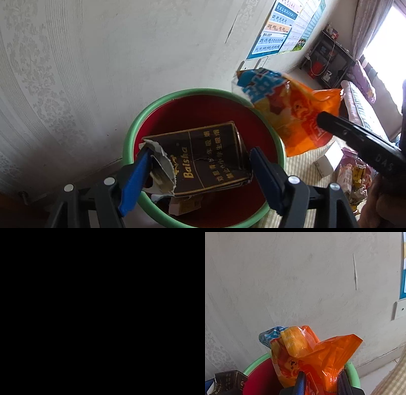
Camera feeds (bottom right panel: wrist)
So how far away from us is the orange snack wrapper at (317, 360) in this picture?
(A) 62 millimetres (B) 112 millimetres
B
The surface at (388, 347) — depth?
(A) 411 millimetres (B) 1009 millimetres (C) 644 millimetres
C
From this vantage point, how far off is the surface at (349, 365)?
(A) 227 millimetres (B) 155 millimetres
A
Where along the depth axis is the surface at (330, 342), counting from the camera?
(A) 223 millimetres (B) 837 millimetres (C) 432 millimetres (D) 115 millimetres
D
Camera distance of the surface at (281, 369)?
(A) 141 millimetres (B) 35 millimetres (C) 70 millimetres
A
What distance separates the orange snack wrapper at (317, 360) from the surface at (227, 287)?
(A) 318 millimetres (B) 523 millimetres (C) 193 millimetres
A
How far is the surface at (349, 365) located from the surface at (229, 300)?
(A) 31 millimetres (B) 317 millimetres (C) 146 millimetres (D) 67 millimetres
B
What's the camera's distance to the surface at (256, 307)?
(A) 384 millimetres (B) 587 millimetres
A
